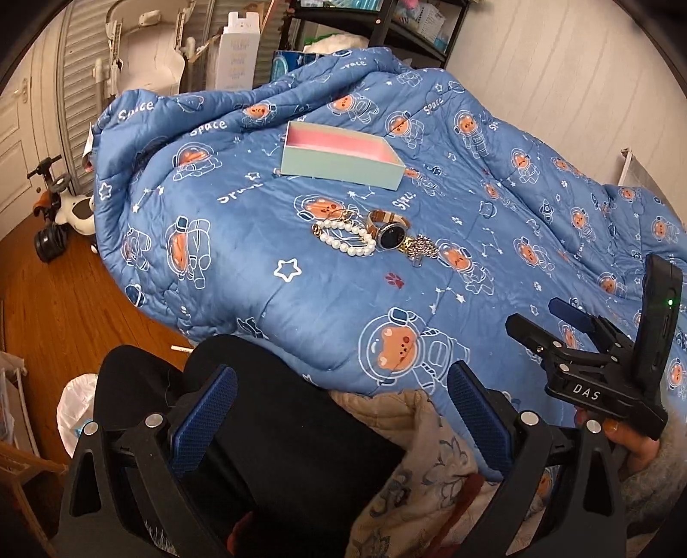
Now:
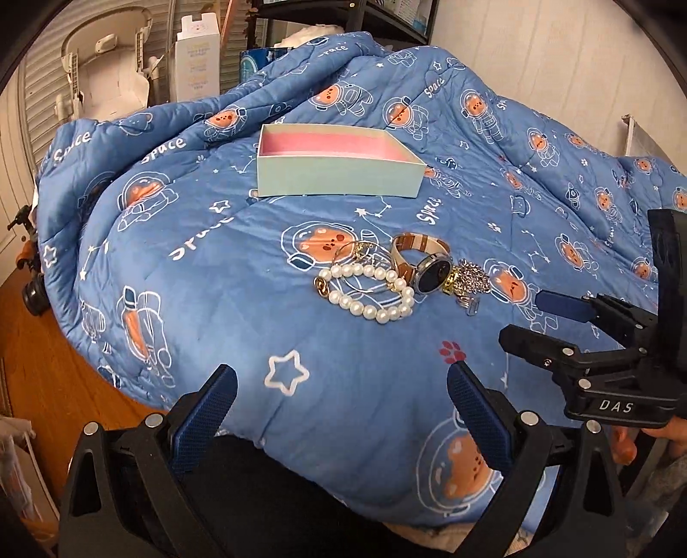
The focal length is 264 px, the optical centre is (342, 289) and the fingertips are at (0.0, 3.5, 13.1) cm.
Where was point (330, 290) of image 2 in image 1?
[321, 233]
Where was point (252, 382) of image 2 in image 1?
[265, 273]
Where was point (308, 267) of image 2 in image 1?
[309, 219]
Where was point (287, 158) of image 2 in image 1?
[304, 150]
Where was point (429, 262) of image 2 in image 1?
[388, 225]
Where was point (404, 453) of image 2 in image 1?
[351, 329]
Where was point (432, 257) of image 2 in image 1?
[391, 223]
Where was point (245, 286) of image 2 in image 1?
[268, 223]
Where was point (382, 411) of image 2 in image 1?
[341, 300]
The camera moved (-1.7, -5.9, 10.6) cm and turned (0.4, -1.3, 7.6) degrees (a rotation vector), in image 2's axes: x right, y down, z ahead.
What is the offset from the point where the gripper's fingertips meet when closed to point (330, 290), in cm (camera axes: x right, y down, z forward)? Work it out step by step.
Same point in image 1: (321, 233)
Lens distortion: small
Corrected for the turn = (321, 233) rotated by (-0.4, 1.3, -7.6) degrees = (320, 238)
Disparity in y = 238 - 290 = -52 px
Pixels from centre = 238 - 289 = -51 px
Depth = (focal length * move down - pixels from centre * move ahead) / disparity = (264 * (-5.9) - (-51) * 10.6) / (-52) = (-1557.6 - (-540.6)) / (-52) = -1017 / (-52) = 19.6 cm
Right of the camera = (x - centre x) * depth / focal length = (330 - 342) * 19.6 / 264 = -0.9 cm
Down from the camera = (y - centre y) * depth / focal length = (290 - 289) * 19.6 / 264 = 0.1 cm
Offset = (right, down, depth) - fingertips = (-0.9, 0.1, 19.6) - (0.0, 3.5, 13.1) = (-0.9, -3.4, 6.5) cm
Between the fingers? no
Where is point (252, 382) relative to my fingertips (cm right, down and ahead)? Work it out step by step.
Same point in image 1: (265, 273)
Lens distortion: too large to triangulate
Estimated depth ~ 14.1 cm
Right of the camera ~ -5.3 cm
Down from the camera ~ 5.5 cm
Offset = (right, down, depth) - fingertips = (-5.3, 5.5, 14.1) - (0.0, 3.5, 13.1) = (-5.3, 2.0, 1.0) cm
Between the fingers? no
